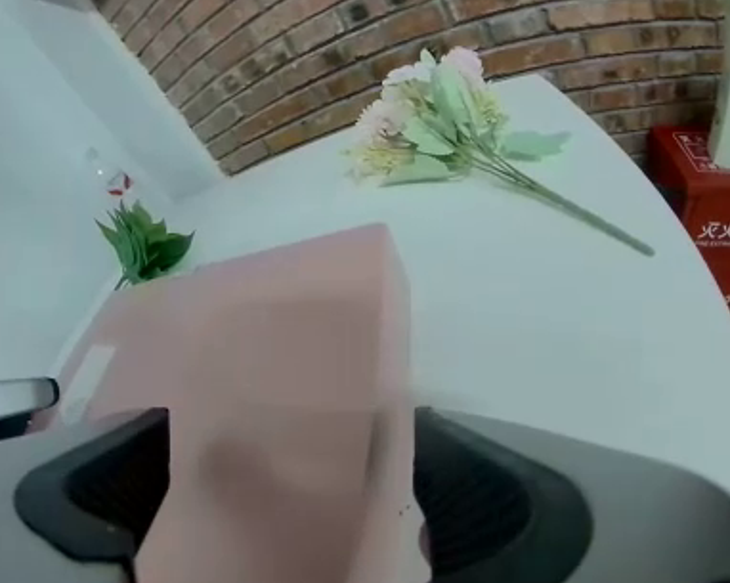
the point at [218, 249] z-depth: 339 millimeters.
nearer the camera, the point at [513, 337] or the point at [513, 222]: The point at [513, 337].
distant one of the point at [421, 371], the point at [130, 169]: The point at [130, 169].
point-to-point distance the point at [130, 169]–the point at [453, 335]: 683 millimeters.
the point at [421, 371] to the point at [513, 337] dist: 53 millimeters.
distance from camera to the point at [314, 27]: 441 millimeters.
